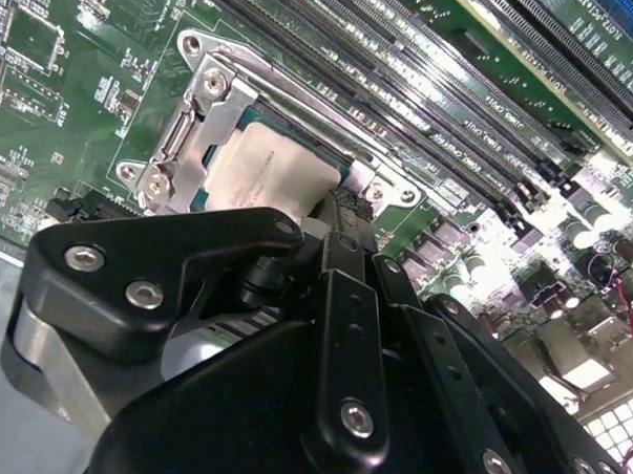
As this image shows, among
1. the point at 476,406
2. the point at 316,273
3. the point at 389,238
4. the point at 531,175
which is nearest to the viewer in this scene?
the point at 476,406

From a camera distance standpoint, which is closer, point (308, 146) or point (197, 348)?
point (308, 146)

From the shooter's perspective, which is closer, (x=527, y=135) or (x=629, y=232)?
(x=527, y=135)

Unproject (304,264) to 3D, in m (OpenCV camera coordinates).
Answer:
(-0.003, 0.008, 0.113)

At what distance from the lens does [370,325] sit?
8.6 cm

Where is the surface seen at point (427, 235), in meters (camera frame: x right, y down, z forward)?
(0.045, -0.001, 0.171)

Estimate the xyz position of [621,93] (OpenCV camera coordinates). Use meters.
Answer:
(0.097, -0.045, 0.131)

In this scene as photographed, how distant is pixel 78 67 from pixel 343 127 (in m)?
0.094

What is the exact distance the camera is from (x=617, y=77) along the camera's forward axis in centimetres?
13.7

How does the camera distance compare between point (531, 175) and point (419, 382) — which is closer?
point (419, 382)

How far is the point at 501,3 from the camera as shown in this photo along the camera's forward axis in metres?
0.120

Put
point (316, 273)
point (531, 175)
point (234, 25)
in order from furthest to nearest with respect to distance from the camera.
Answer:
1. point (531, 175)
2. point (234, 25)
3. point (316, 273)

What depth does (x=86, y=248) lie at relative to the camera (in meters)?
0.073

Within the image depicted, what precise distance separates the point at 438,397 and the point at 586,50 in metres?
0.116

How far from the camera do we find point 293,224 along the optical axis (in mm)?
118

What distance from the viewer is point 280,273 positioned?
0.355 ft

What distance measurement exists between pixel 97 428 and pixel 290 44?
0.119 metres

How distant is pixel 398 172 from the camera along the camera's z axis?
15.7 centimetres

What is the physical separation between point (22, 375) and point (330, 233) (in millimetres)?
81

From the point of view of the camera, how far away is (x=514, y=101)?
0.137 m

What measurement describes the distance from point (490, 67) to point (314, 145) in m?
0.061

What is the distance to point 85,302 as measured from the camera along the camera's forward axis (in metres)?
0.065
